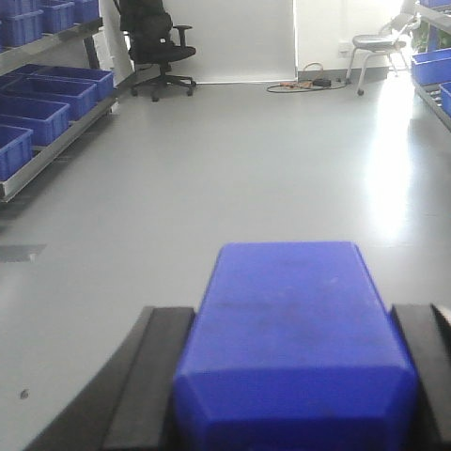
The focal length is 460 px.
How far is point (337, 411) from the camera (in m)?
0.073
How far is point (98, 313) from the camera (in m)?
1.664
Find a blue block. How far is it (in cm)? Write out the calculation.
Position in the image: (296, 359)
Endpoints: (186, 346), (404, 346)
Span in the image = 404 - 186 = 218 px
Real span ≈ 4.0 cm
Distance = focal length · real span / span in the image = 460 · 4.0 / 218 = 8.4 cm
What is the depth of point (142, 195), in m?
2.477
